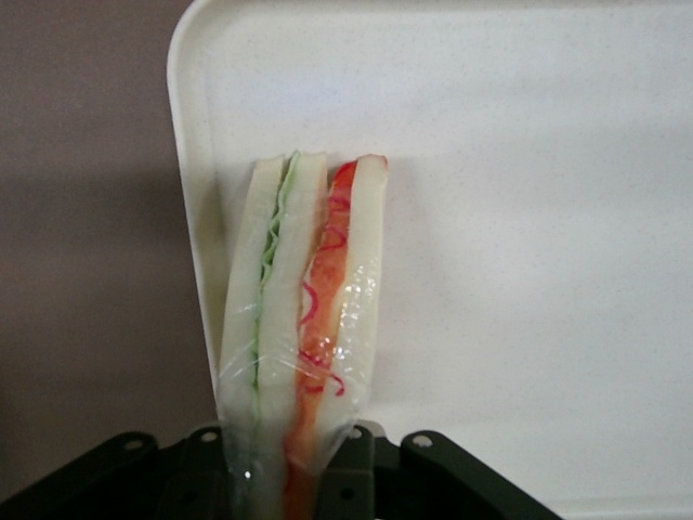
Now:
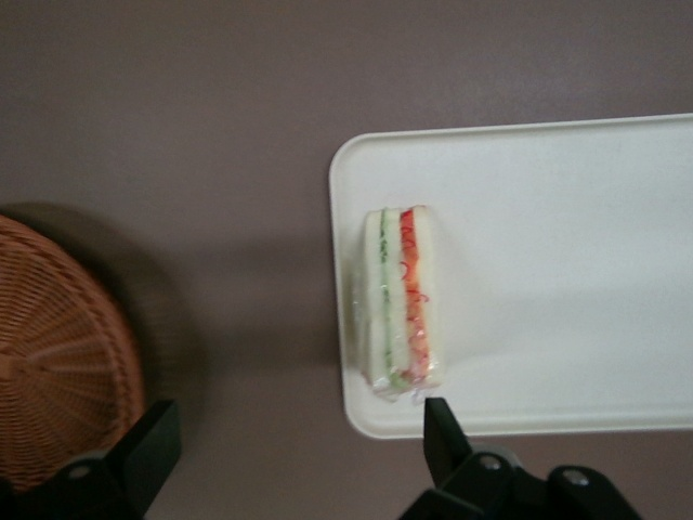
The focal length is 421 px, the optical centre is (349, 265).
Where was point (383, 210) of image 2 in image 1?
[289, 158]
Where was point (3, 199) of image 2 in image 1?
out of view
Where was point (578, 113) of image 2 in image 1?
out of view
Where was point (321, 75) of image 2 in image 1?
out of view
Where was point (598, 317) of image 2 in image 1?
[677, 362]
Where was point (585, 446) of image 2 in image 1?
out of view
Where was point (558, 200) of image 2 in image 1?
[637, 147]
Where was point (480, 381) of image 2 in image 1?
hidden
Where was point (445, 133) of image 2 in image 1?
out of view
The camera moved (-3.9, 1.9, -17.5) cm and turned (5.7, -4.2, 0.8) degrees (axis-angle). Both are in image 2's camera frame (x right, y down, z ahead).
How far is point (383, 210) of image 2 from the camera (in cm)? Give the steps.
Match in image 1: (289, 158)
Lens distortion: small
With the camera's turn undone = (289, 158) rotated by (-5.7, 4.2, -0.8) degrees = (320, 203)
Shift in x = 320 - 383 = -63 px
Pixels from centre = 320 - 349 = -29 px
Depth = (focal length · move right - pixels from centre · move ahead) / shift = (421 · (-3.9) - (-29) · (-17.5)) / (-63) = (-1641.9 - 507.5) / (-63) = -2149.4 / (-63) = 34.1 cm
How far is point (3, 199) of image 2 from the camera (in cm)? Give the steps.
Match in image 1: out of view, so can't triangulate
Estimated depth ≈ 36.4 cm
